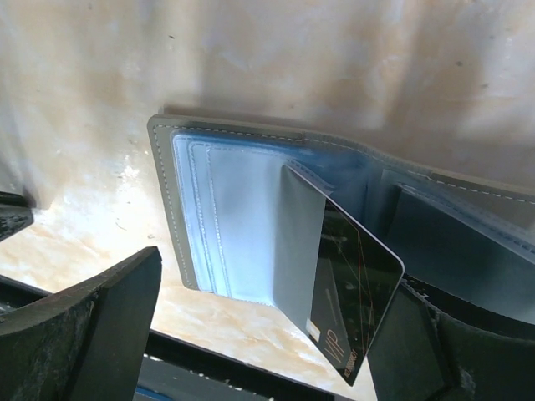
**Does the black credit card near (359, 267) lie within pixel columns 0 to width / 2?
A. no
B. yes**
A

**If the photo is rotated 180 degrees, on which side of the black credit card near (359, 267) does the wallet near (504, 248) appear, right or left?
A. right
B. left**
B

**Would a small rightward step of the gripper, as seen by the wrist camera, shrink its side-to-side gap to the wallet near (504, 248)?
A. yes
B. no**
A

